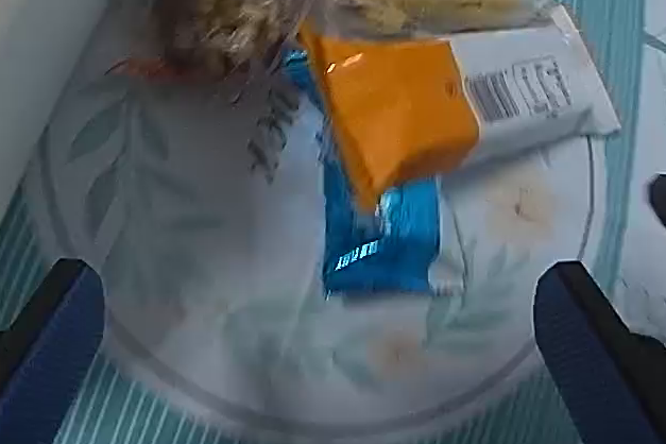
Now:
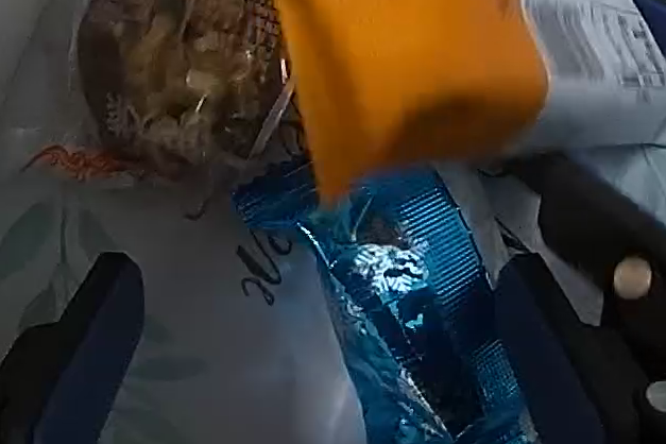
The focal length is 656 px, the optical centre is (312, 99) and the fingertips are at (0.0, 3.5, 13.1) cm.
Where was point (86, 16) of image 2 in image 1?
out of view
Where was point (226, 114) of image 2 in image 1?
[263, 32]
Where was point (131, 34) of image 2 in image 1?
out of view
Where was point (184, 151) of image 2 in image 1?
[234, 53]
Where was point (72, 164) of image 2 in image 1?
[142, 71]
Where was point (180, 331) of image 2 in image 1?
[205, 195]
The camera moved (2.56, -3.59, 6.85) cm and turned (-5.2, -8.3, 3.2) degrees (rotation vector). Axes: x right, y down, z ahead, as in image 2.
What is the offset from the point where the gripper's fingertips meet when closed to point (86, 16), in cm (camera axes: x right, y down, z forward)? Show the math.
Same point in image 1: out of view, so can't triangulate
Depth by eye ≈ 12.2 cm
Right of the camera ≈ -4.4 cm
Down from the camera ≈ -1.6 cm
From the fingertips = (right, down, depth) - fingertips = (-4.4, -1.6, 12.2) - (0.0, 3.5, 13.1) = (-4.4, -5.1, -0.9) cm
Between the fingers? no
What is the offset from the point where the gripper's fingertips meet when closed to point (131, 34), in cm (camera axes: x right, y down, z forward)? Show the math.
Same point in image 1: out of view, so can't triangulate
Depth by eye ≈ 11.6 cm
Right of the camera = (x - centre x) * depth / focal length = (131 - 312) * 11.6 / 656 = -3.2 cm
Down from the camera = (y - centre y) * depth / focal length = (34 - 99) * 11.6 / 656 = -1.1 cm
From the fingertips = (right, down, depth) - fingertips = (-3.2, -1.1, 11.6) - (0.0, 3.5, 13.1) = (-3.2, -4.6, -1.5) cm
Between the fingers? no
